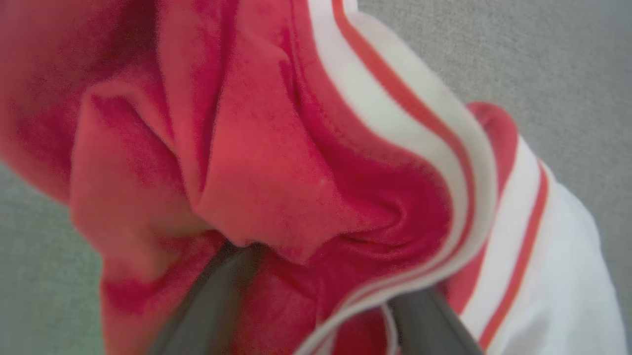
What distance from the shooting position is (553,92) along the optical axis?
0.11m

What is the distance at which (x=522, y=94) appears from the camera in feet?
0.36

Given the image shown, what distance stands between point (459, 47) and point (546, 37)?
5.4 centimetres

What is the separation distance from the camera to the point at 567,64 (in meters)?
0.12

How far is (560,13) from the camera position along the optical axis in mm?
120

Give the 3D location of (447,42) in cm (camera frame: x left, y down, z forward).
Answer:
(-5.9, -5.7, 10.7)

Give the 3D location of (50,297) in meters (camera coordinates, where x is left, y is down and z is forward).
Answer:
(0.096, 0.047, 0.083)

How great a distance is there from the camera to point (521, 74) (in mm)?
111

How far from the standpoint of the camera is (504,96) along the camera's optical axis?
109 millimetres

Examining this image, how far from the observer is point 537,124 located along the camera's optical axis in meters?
0.11

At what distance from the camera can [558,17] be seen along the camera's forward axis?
11.9 cm

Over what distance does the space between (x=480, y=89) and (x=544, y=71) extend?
4.1 centimetres

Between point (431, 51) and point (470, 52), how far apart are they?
0.065ft

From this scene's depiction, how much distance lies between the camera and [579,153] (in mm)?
114

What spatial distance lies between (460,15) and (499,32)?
0.02 meters

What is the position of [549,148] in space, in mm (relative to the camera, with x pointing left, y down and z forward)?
(-112, -10, 111)

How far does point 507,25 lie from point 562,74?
3.9cm

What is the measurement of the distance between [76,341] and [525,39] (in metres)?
0.23
